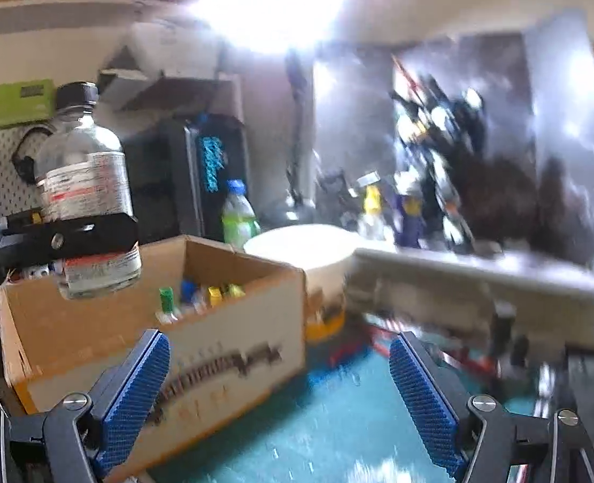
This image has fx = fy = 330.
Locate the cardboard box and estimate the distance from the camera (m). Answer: <194, 356>, 0.29 m
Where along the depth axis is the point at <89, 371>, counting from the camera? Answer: around 0.21 m
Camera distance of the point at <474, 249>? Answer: around 0.45 m
